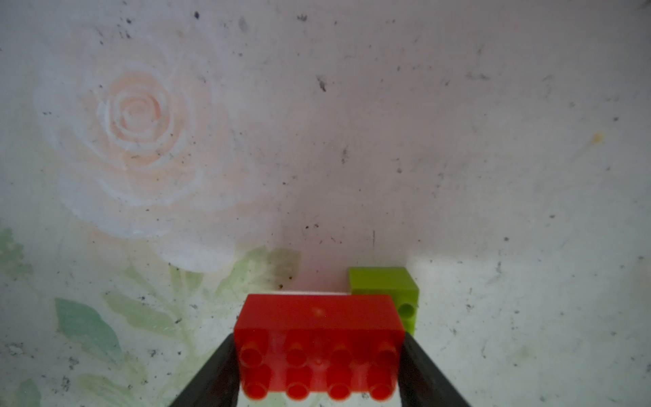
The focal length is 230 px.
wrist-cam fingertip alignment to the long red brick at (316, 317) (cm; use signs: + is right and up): [-0.2, +1.6]
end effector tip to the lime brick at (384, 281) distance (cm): 4.0
